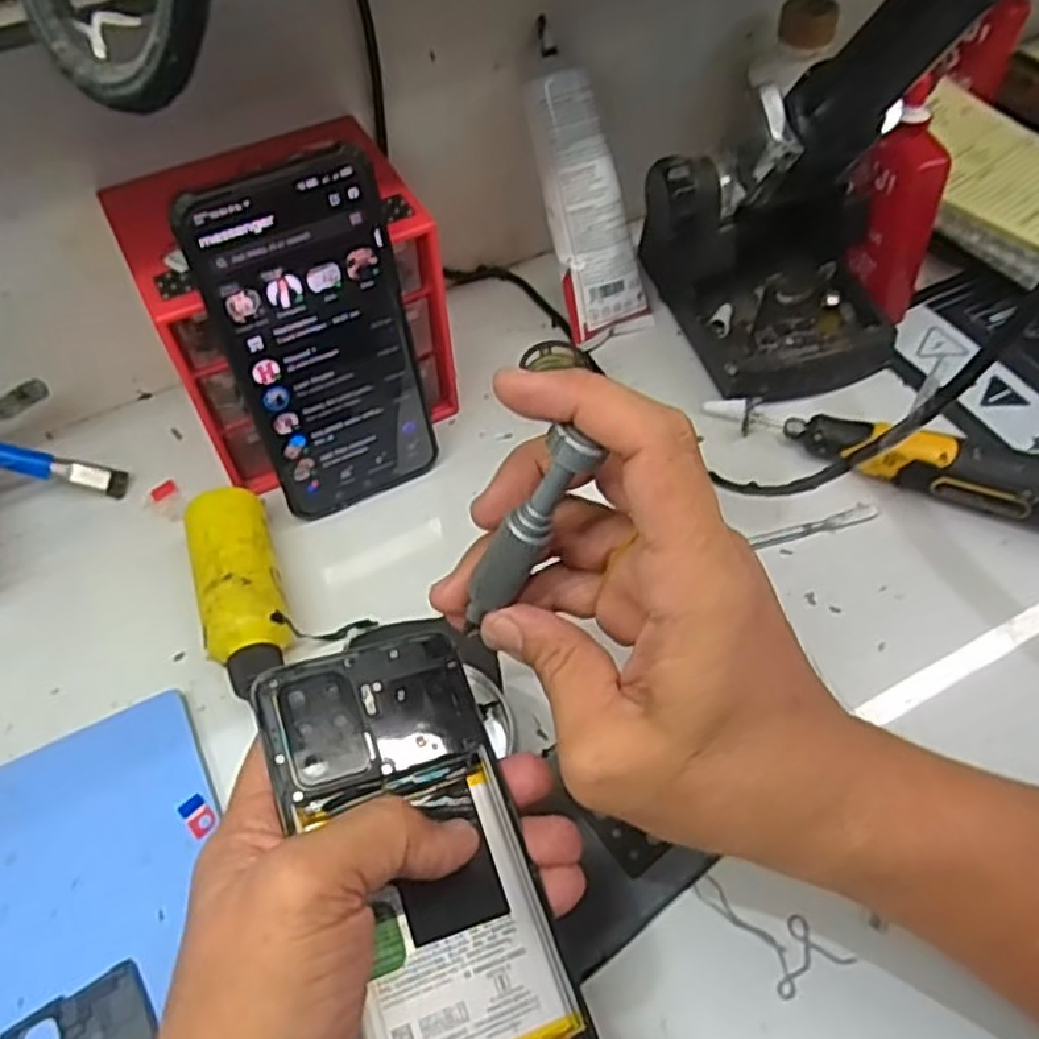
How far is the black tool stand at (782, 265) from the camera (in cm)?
45.8
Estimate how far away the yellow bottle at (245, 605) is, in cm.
38.6
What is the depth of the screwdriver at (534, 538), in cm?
26.5
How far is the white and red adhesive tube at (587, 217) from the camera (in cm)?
46.6
